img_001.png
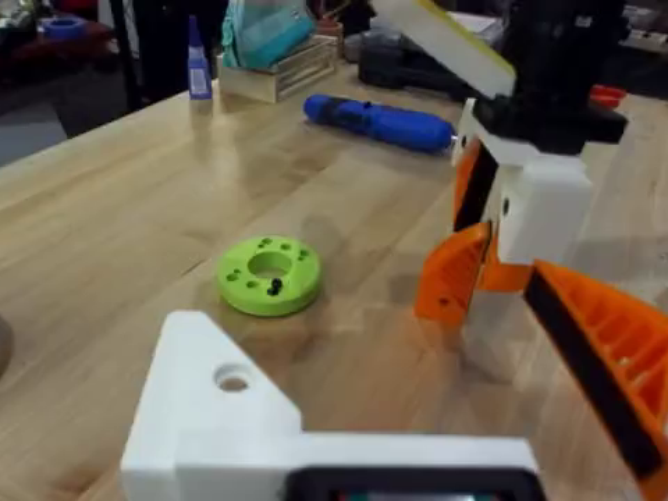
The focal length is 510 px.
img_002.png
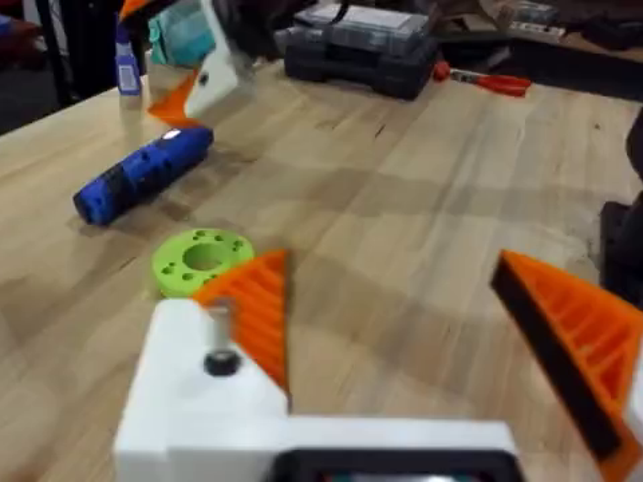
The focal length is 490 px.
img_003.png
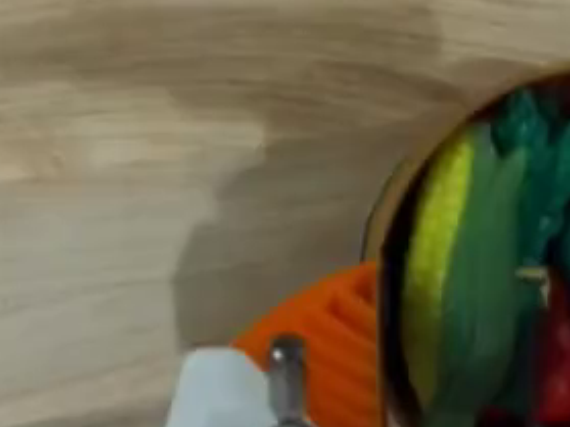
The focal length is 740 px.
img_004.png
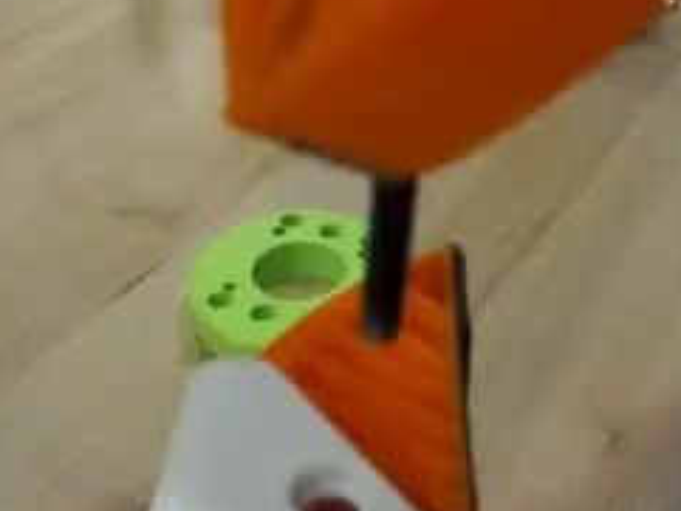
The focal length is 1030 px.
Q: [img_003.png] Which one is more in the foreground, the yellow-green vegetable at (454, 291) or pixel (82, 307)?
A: the yellow-green vegetable at (454, 291)
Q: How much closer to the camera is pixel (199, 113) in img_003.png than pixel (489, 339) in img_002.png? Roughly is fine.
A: 11 centimeters
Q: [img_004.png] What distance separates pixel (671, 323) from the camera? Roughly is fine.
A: 42 centimeters
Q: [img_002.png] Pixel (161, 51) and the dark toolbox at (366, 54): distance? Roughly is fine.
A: 33 centimeters
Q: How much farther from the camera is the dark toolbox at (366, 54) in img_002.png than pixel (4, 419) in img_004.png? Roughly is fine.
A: 41 centimeters
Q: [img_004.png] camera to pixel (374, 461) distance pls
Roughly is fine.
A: 17 centimeters
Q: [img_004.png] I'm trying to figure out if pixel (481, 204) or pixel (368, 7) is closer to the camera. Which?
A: pixel (368, 7)
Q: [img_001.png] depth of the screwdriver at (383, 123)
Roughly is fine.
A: 65 centimeters
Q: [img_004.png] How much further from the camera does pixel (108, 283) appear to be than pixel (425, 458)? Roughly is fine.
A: 28 centimeters
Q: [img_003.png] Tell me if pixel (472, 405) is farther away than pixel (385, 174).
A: nope
